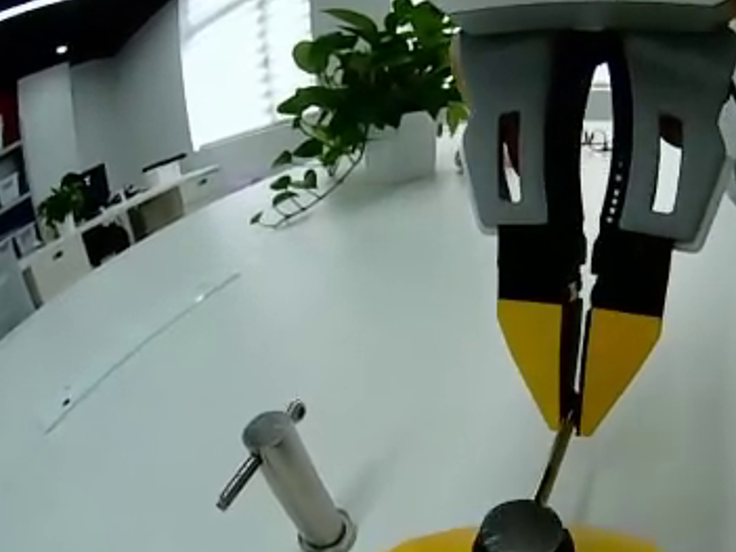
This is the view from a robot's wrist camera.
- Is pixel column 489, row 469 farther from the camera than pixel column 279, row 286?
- Nope
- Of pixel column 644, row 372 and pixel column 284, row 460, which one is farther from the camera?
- Pixel column 644, row 372
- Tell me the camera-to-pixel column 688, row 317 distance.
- 0.237 m
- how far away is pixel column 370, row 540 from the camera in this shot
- 0.160 m
